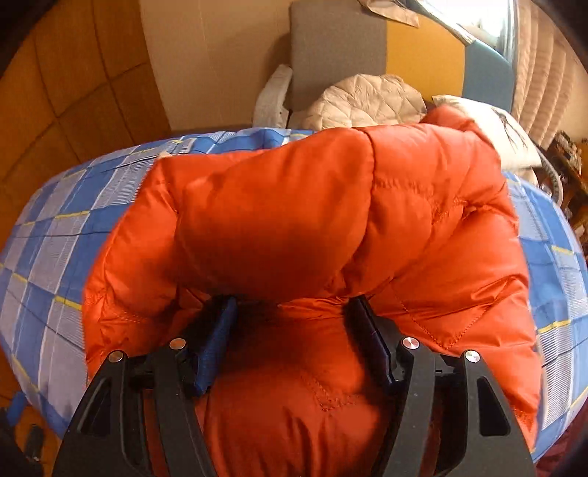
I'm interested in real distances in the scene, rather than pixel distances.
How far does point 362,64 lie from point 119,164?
85.8 cm

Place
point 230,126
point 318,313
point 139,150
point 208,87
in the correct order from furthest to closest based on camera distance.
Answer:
point 230,126 → point 208,87 → point 139,150 → point 318,313

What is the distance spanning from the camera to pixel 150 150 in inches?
12.87

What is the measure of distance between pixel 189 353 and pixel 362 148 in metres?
0.100

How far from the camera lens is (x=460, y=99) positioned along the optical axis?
473mm

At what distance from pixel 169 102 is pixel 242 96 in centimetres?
52.6

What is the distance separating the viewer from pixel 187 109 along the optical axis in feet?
3.748

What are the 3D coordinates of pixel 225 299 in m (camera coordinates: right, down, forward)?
(-0.031, 0.025, 0.097)

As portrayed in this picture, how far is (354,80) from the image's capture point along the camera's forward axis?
1.820 feet

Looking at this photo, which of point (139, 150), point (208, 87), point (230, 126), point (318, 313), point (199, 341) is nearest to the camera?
point (199, 341)

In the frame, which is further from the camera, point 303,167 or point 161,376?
point 303,167

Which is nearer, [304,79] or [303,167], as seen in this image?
[303,167]

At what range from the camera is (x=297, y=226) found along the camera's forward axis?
75 millimetres

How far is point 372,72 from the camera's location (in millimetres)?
643

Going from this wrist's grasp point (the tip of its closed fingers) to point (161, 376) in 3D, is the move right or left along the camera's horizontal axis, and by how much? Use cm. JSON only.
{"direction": "left", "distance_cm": 4.1}

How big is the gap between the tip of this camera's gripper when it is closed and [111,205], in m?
0.316

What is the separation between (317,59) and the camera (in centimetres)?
64.1

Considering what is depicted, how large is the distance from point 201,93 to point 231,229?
56.36 inches

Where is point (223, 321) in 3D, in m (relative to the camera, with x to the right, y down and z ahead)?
(-0.029, 0.032, 0.086)

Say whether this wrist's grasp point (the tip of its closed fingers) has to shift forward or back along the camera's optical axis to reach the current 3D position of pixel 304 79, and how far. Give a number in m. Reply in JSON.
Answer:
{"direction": "forward", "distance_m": 0.569}

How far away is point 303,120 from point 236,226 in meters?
0.602

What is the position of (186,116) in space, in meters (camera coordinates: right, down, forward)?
(-0.705, -0.844, 1.178)

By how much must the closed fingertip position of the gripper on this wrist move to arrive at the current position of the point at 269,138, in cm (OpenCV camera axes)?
(-3.8, -19.3, 17.3)

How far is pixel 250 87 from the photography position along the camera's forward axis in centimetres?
101.4

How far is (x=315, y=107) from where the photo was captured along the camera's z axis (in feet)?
1.800

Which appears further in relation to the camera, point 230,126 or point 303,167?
point 230,126

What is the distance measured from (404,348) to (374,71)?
947 mm
